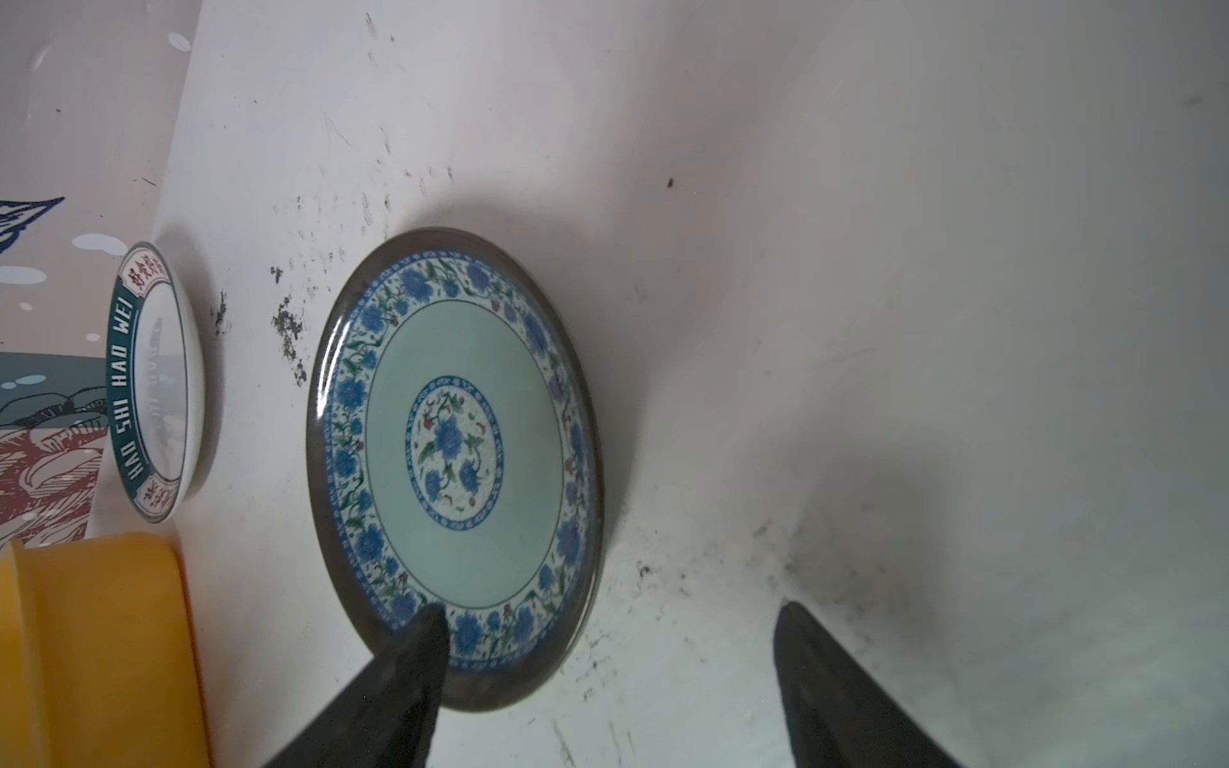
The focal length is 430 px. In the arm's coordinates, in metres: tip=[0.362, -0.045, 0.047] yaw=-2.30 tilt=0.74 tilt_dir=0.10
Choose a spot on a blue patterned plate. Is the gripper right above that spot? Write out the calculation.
Blue patterned plate: pixel (454, 462)
Spot straight below the gripper: (672, 569)
Offset right in the image ≈ -0.087 m
Offset up in the image ≈ 0.020 m
Image right, in the arm's axes = (cos(yaw), sin(yaw)) = (cos(-2.30), sin(-2.30)) = (-0.666, -0.746)
Image up, in the arm's axes = (-sin(yaw), cos(yaw)) = (0.746, -0.666)
Move = offset right × image right + offset up × image up = -0.087 × (-0.666, -0.746) + 0.020 × (0.746, -0.666) = (0.073, 0.052) m
New position = tip + move = (0.362, -0.045) + (0.073, 0.052) = (0.435, 0.007) m
Distance to move = √(0.073² + 0.052²) = 0.090 m
Lined up (within 0.02 m)? 0.090 ≥ 0.02, so no
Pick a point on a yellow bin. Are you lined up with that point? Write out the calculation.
Yellow bin: pixel (100, 694)
Spot straight below the gripper: (672, 569)
Offset right in the image ≈ -0.348 m
Offset up in the image ≈ -0.128 m
Image right, in the arm's axes = (cos(yaw), sin(yaw)) = (cos(-2.30), sin(-2.30)) = (-0.666, -0.746)
Image up, in the arm's axes = (-sin(yaw), cos(yaw)) = (0.746, -0.666)
Move = offset right × image right + offset up × image up = -0.348 × (-0.666, -0.746) + (-0.128) × (0.746, -0.666) = (0.136, 0.345) m
New position = tip + move = (0.362, -0.045) + (0.136, 0.345) = (0.498, 0.300) m
Distance to move = √(0.136² + 0.345²) = 0.371 m
Lined up (within 0.02 m)? 0.371 ≥ 0.02, so no
